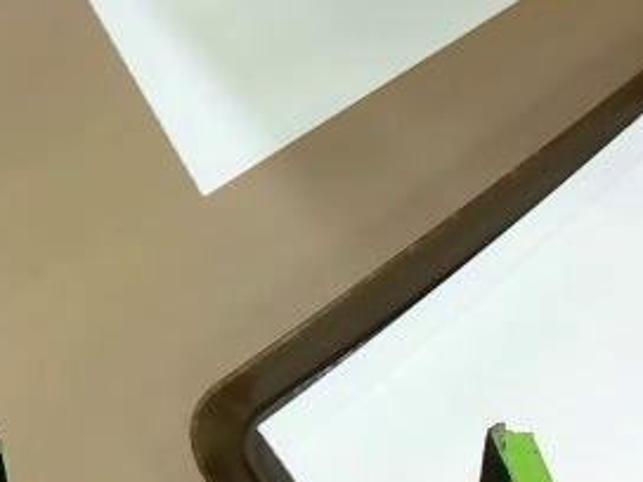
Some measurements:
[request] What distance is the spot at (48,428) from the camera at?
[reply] 18.4in
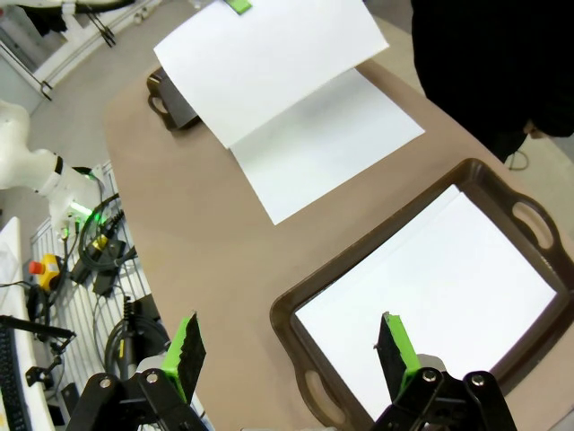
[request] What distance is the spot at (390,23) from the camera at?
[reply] 72.6in
